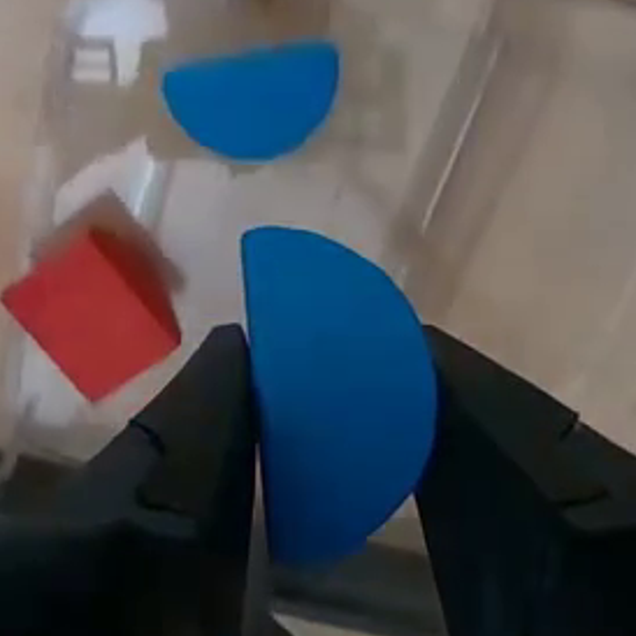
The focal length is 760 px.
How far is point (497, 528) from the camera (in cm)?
6.6
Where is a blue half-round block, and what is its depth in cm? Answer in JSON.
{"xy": [342, 360], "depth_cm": 8.5}
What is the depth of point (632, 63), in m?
0.199
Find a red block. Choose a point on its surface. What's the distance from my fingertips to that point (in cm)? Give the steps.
Where the fingertips would meet: at (312, 370), depth ≈ 11.0 cm
Red block: at (89, 307), depth ≈ 18.4 cm
Forward = object depth − fingertip depth = 18.4 − 11.0 = 7.4 cm
Right of the fingertips ≈ -4.7 cm
Down from the fingertips ≈ -0.2 cm
Total distance = √(forward² + right² + down²) = √(7.4² + (-4.7)² + (-0.2)²) = 8.8 cm
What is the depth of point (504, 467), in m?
0.065
